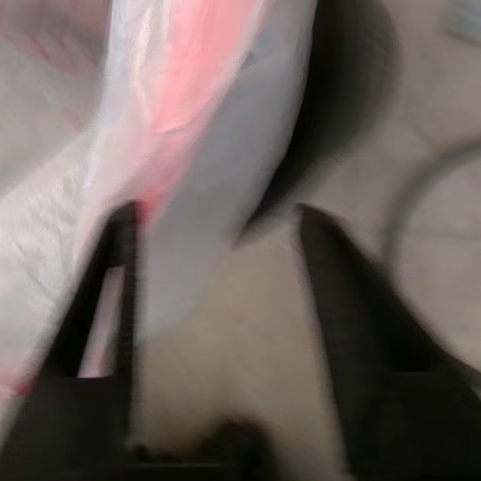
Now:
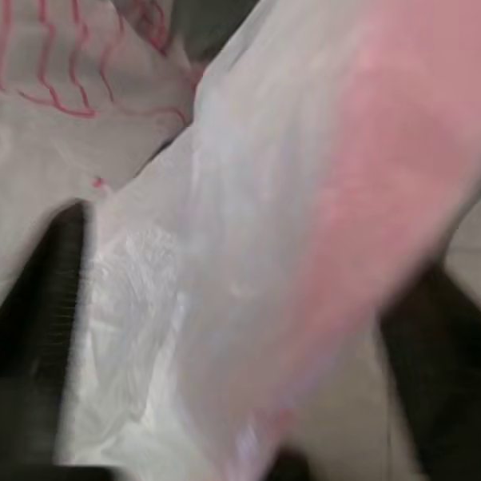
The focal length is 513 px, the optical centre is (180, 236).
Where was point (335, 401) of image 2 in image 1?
[295, 374]
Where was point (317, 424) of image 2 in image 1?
[278, 397]
